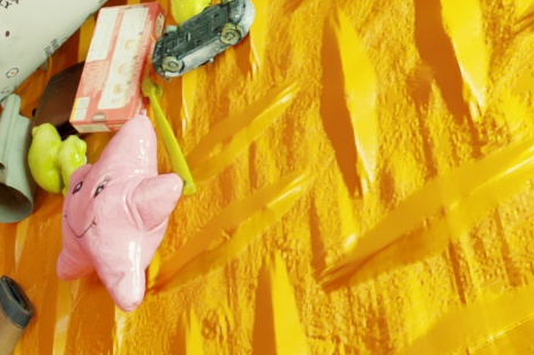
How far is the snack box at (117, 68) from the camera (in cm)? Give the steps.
Edge pixels: (135, 3), (99, 132)
Physical size across the view ~ 14.5 cm
Apparent size = sqrt((135 - 99)**2 + (132 - 3)**2) = 134 px
Focal length ~ 1060 px
Depth = focal length * physical size / apparent size = 1060 * 14.5 / 134 = 114.7 cm
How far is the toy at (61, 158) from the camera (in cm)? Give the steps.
Edge pixels: (50, 123), (50, 193)
Physical size across the view ~ 7.7 cm
Apparent size = 193 - 123 = 70 px
Depth = focal length * physical size / apparent size = 1060 * 7.7 / 70 = 116.6 cm
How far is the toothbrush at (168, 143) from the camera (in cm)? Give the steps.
Edge pixels: (146, 77), (188, 195)
Physical size across the view ~ 12.1 cm
Apparent size = sqrt((188 - 146)**2 + (195 - 77)**2) = 125 px
Depth = focal length * physical size / apparent size = 1060 * 12.1 / 125 = 102.6 cm
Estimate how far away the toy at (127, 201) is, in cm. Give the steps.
Edge pixels: (140, 114), (77, 278)
Physical size across the view ~ 16.4 cm
Apparent size = sqrt((140 - 77)**2 + (278 - 114)**2) = 176 px
Depth = focal length * physical size / apparent size = 1060 * 16.4 / 176 = 98.8 cm
